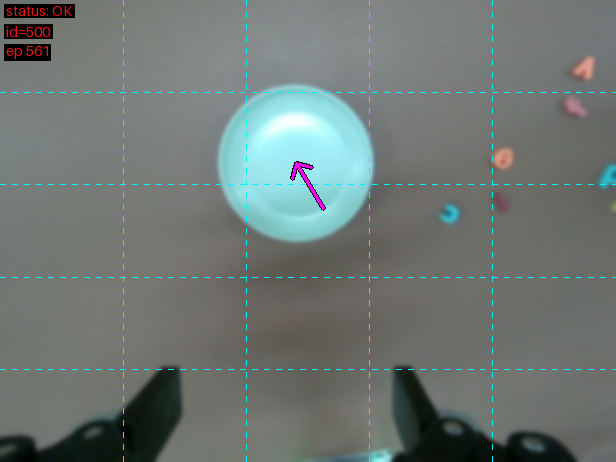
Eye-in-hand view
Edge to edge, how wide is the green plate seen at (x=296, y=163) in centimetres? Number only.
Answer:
19.8
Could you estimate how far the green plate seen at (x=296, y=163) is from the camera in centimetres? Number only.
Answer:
49.6
